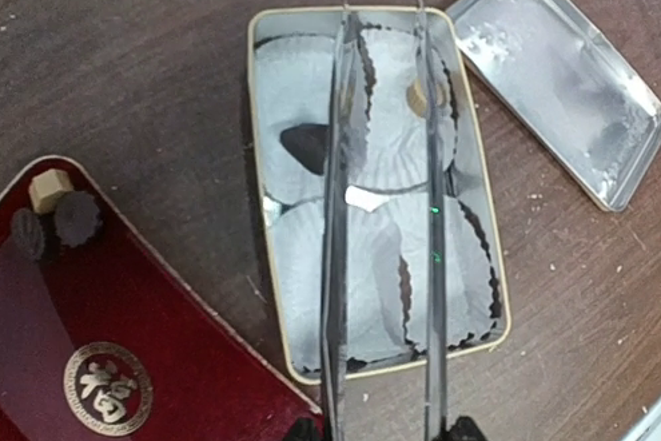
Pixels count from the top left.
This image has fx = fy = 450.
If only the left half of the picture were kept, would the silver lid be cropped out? Yes
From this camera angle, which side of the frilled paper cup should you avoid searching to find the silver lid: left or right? Left
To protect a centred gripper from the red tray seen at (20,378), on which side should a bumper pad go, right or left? Left
